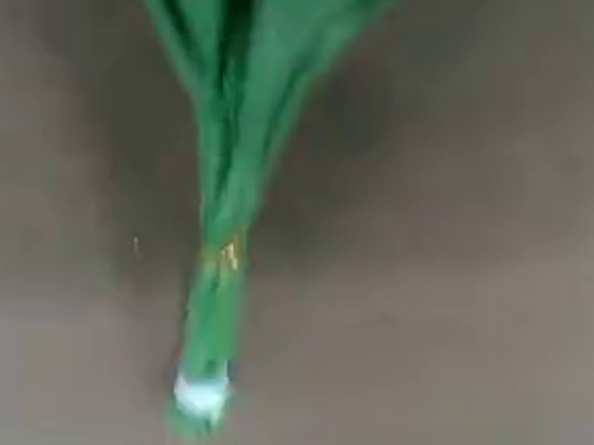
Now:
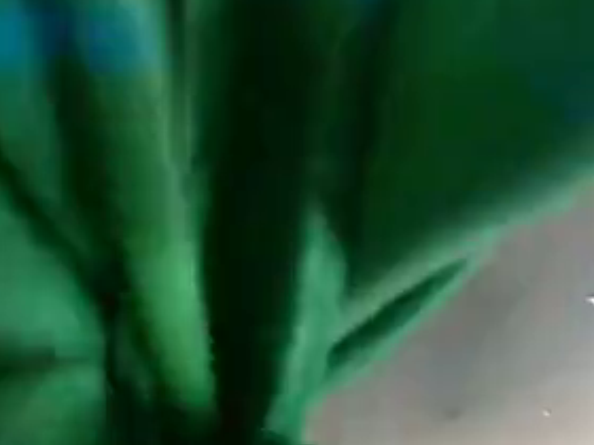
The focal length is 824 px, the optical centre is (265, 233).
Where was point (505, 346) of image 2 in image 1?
[506, 61]
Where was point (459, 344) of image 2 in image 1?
[474, 51]
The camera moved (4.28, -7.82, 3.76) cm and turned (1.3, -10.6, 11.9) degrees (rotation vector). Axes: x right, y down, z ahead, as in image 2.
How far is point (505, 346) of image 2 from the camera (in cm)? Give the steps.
Match in image 1: (506, 61)
Lens distortion: small
Corrected for the turn = (506, 61) rotated by (-1.3, 10.6, -11.9) degrees = (637, 3)
Parallax in y = 3 − 346 = -343 px
Pixels from centre = 3 − 233 = -230 px
Depth = (focal length × move down − pixels from centre × move ahead) / parallax = (824 × (-7.82) − (-230) × 3.76) / (-343) = (-6443.68 − (-864.8)) / (-343) = -5578.88 / (-343) = 16.3 cm
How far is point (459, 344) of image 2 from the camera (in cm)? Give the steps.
Match in image 1: (474, 51)
Lens distortion: small
Corrected for the turn = (474, 51) rotated by (-1.3, 10.6, -11.9) degrees = (599, 2)
Parallax in y = 2 − 344 = -342 px
Pixels from centre = 2 − 233 = -231 px
Depth = (focal length × move down − pixels from centre × move ahead) / parallax = (824 × (-7.82) − (-231) × 3.76) / (-342) = (-6443.68 − (-868.56)) / (-342) = -5575.12 / (-342) = 16.3 cm
